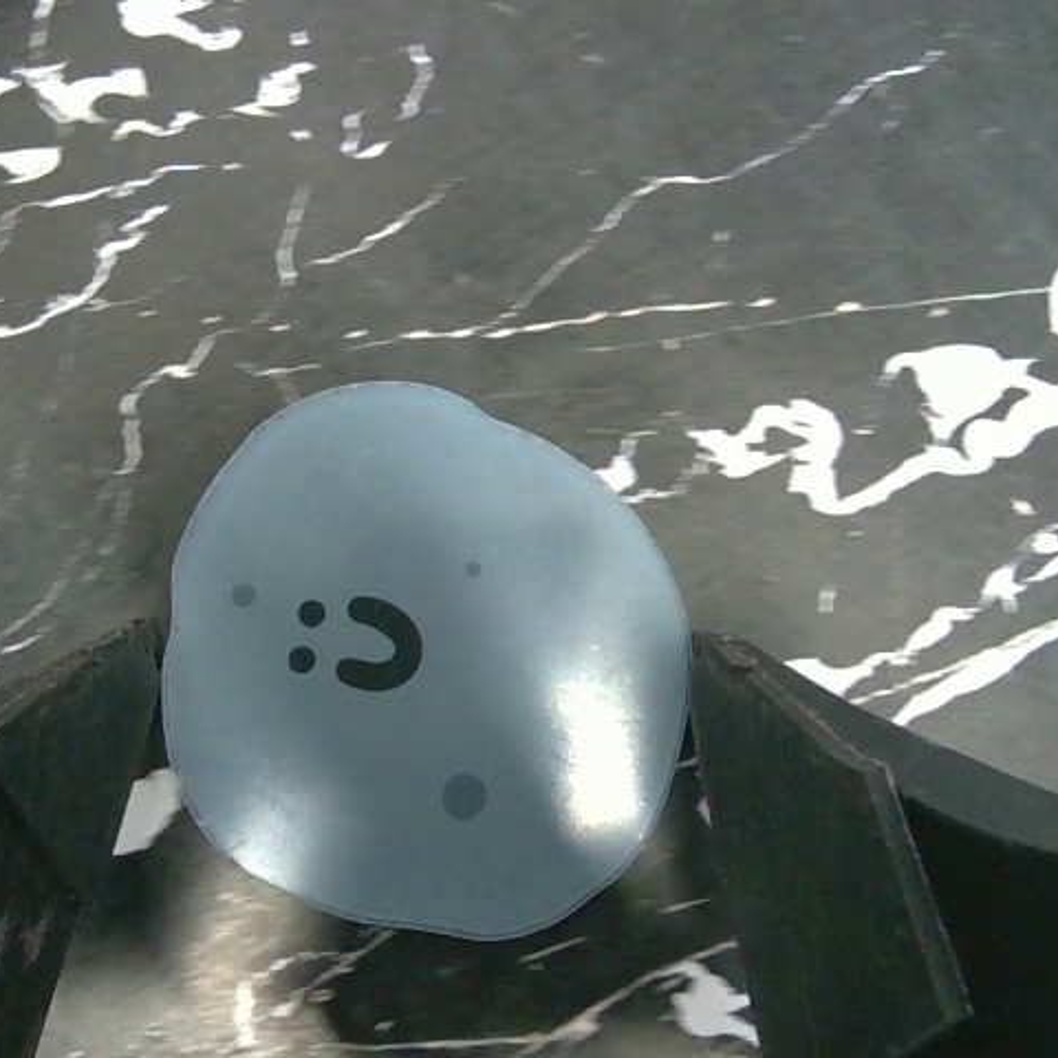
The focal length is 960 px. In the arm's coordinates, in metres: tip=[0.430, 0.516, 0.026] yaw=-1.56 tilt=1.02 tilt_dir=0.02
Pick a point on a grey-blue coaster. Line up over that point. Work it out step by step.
Grey-blue coaster: at (426, 651)
Where the gripper would land: (414, 651)
Error right in the picture: about 0.002 m
Error up in the picture: about 0.000 m
Picture right, in the arm's axes = (cos(yaw), sin(yaw)) = (cos(-1.56), sin(-1.56)) = (0.011, -1.000)
Picture up, in the arm's axes = (-sin(yaw), cos(yaw)) = (1.000, 0.011)
Move = error right * picture right + error up * picture up = 0.002 * (0.011, -1.000) + 0.000 * (1.000, 0.011) = (0.000, -0.002) m
Target = tip + move = (0.430, 0.516) + (0.000, -0.002) = (0.430, 0.514) m
Distance to move = sqrt(0.000^2 + (-0.002)^2) = 0.002 m
Already lined up (within 0.02 m)? 0.002 < 0.02, so yes
